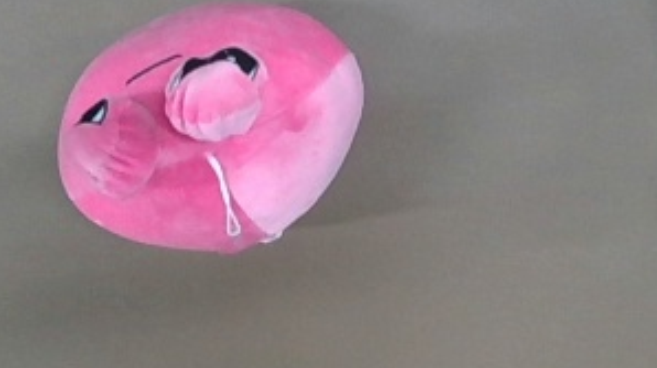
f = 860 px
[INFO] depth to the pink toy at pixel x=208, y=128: 41.1 centimeters
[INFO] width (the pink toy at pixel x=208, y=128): 16.4 centimeters
